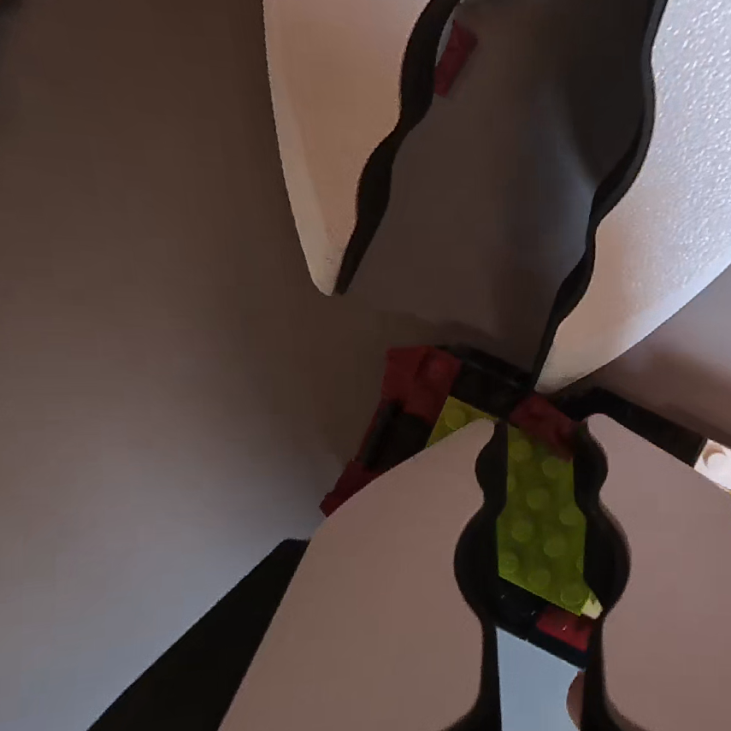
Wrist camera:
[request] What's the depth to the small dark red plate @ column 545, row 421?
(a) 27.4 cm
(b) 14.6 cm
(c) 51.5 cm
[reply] (b)
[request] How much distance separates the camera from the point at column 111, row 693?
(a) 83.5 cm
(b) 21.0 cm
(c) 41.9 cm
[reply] (b)
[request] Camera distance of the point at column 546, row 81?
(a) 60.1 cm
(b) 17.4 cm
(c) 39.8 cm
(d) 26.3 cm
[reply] (b)
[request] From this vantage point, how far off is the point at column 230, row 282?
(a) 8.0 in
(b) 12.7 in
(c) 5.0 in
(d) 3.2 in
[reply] (a)
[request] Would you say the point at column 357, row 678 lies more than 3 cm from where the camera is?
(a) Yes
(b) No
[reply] (a)
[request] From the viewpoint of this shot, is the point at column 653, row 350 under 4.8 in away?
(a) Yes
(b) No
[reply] (b)
